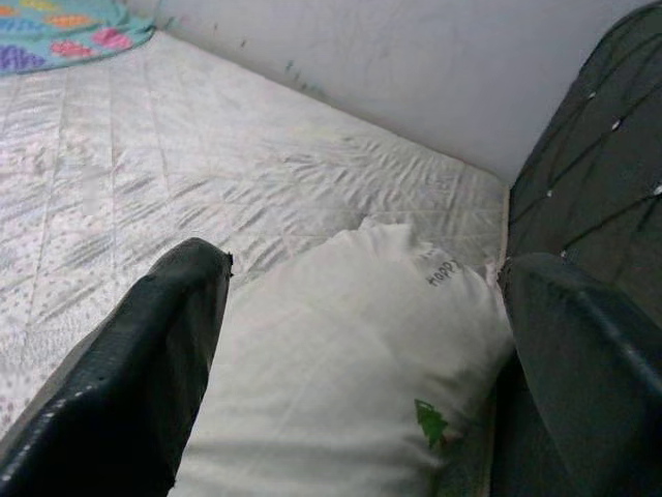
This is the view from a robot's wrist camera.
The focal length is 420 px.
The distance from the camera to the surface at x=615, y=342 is 0.06 metres.
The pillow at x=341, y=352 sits 0.42 metres from the camera.
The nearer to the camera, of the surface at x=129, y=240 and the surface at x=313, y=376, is the surface at x=313, y=376.
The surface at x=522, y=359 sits 0.09 metres from the camera.
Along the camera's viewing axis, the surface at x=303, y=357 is 0.40 metres out.
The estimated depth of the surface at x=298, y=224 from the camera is 0.84 metres.
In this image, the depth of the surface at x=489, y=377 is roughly 0.51 metres.
